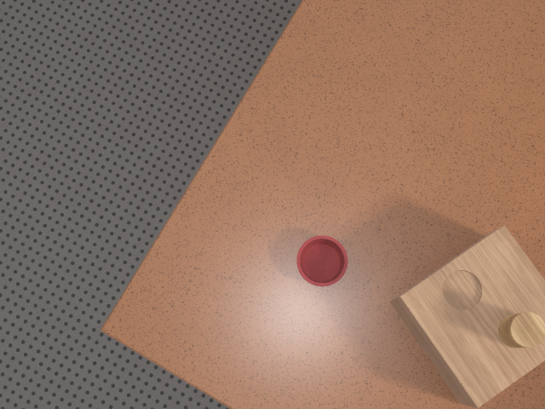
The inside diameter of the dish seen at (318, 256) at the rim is 4.9 centimetres.
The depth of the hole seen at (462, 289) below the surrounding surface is 0.4 centimetres.
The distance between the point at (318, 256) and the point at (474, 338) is 19.2 centimetres.
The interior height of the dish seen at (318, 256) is 1.9 centimetres.
